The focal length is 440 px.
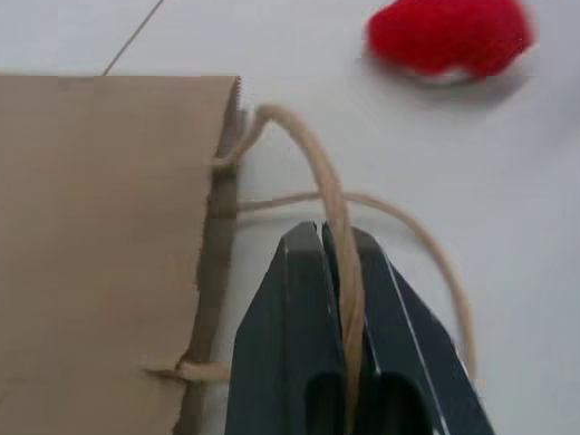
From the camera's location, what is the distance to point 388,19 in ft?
0.612

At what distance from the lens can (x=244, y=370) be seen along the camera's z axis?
61mm

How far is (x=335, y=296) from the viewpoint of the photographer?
0.068 metres

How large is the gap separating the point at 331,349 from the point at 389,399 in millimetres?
10

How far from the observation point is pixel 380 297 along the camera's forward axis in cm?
6.9

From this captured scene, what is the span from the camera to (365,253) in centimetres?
7.6

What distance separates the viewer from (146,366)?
0.317 ft

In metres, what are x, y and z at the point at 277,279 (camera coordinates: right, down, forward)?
(-0.002, 0.010, 0.072)

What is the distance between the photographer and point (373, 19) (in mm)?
194

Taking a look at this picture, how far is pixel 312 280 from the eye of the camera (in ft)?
0.226

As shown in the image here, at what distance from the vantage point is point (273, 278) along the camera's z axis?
2.87 inches

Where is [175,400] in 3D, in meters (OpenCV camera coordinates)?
(-0.024, 0.039, 0.095)

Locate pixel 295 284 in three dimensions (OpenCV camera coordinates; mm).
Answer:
(1, 10, 68)
